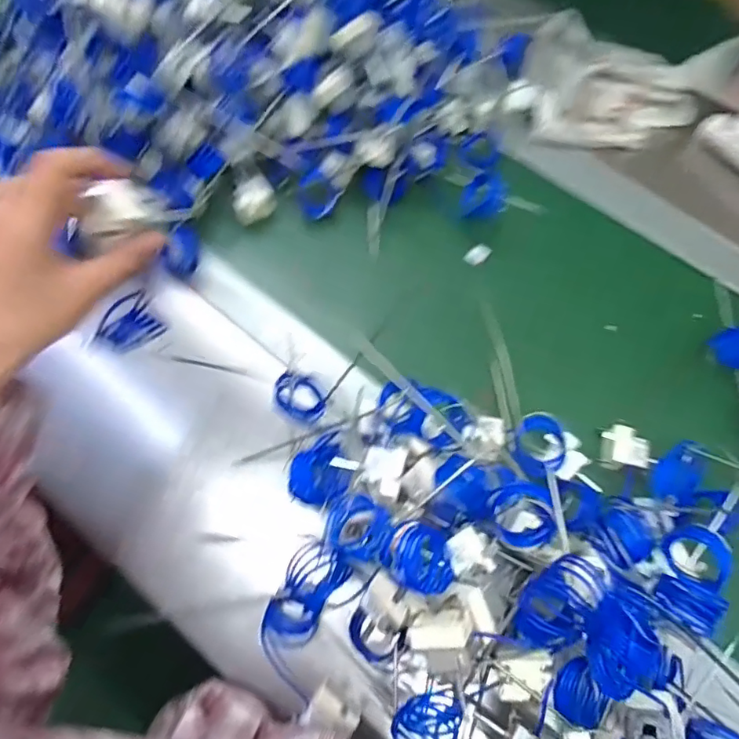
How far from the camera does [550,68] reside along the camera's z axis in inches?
24.43

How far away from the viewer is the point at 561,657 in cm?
35.2

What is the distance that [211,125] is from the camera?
1.878 ft

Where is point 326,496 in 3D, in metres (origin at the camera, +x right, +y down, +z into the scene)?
(-0.034, 0.101, 0.419)

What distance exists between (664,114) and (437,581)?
62.5 cm

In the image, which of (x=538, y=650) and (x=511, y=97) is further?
(x=511, y=97)

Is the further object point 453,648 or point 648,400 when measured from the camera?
point 648,400

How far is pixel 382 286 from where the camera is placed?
0.599 metres

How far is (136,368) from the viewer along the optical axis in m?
0.573

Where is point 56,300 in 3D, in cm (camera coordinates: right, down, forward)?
(-16.8, -3.7, 28.1)

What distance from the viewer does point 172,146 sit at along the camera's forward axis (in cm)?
53.8

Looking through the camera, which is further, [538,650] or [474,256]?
[474,256]

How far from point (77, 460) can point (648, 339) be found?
612 millimetres

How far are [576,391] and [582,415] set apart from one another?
0.028m

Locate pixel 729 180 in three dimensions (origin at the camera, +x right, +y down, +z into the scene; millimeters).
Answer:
(448, -235, 651)

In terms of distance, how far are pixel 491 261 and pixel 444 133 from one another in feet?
0.540

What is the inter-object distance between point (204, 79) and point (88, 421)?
0.379 m

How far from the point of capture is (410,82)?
0.550 m

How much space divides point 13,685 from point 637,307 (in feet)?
2.039

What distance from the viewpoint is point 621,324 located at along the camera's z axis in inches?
22.93

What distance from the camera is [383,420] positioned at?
453 millimetres

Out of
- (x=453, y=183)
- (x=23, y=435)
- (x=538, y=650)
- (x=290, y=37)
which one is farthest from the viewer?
(x=453, y=183)

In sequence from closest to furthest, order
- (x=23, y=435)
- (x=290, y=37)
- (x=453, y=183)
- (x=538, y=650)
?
(x=23, y=435)
(x=538, y=650)
(x=290, y=37)
(x=453, y=183)
